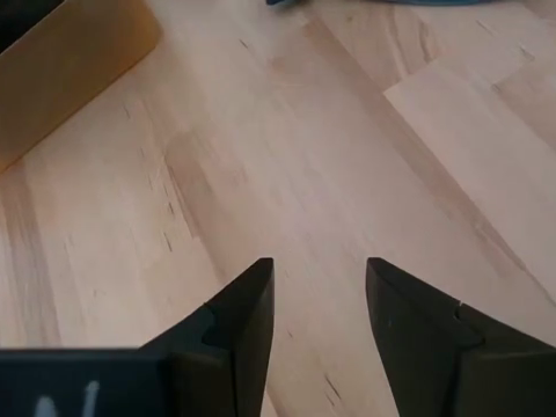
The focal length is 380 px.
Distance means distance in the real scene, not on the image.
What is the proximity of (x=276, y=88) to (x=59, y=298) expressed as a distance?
200 millimetres

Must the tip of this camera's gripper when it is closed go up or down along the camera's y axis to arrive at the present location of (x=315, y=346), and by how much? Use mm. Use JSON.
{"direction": "down", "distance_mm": 50}

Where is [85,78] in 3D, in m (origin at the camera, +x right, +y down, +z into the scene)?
(-0.145, -0.098, 0.285)

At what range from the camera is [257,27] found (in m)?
0.270

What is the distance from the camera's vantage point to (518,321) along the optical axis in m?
0.162

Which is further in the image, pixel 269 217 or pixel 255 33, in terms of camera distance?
pixel 255 33

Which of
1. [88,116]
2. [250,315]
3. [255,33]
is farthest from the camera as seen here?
[88,116]

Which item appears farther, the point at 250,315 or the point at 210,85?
the point at 210,85

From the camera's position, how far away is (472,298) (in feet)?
0.562

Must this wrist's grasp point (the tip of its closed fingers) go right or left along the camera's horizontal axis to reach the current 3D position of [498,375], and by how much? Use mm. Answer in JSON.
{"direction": "right", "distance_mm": 16}

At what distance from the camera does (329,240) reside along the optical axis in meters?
0.203

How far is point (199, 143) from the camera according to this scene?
25.4 cm

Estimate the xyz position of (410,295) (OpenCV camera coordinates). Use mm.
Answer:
(28, 18, 78)

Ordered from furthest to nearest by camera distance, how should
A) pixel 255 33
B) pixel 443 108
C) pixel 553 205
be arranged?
pixel 255 33
pixel 443 108
pixel 553 205

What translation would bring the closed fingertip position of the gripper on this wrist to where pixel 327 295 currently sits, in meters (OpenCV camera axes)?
(0.013, 0.025, 0.085)

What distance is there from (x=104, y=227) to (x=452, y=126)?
0.227 meters

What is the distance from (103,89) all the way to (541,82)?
30.0 cm

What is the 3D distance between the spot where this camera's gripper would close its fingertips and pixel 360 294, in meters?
0.088

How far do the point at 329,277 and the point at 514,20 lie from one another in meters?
0.179

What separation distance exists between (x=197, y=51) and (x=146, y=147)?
0.270ft

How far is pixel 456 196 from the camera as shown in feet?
0.617

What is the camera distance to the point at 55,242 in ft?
0.880

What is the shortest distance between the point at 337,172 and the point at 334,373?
107mm

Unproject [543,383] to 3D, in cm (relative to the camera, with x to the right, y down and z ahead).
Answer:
(3.0, 2.0, 4.1)

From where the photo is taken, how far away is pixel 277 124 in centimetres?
23.8

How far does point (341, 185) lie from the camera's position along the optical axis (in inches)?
8.29
